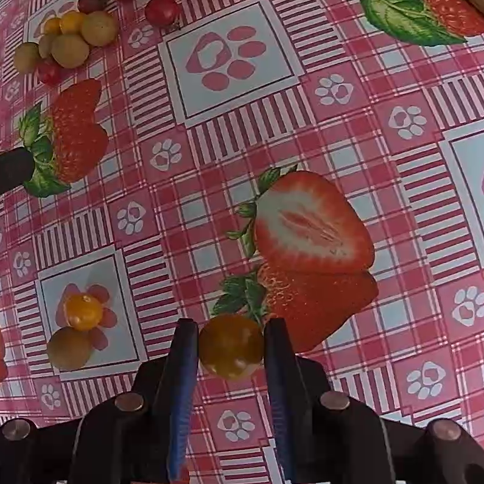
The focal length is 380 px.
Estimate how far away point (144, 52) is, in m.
0.22
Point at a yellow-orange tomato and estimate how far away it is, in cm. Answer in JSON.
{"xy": [229, 341], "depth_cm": 11.7}
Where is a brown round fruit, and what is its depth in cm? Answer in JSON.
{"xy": [70, 347], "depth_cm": 19.0}
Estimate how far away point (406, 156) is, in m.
0.16
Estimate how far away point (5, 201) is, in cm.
24.6
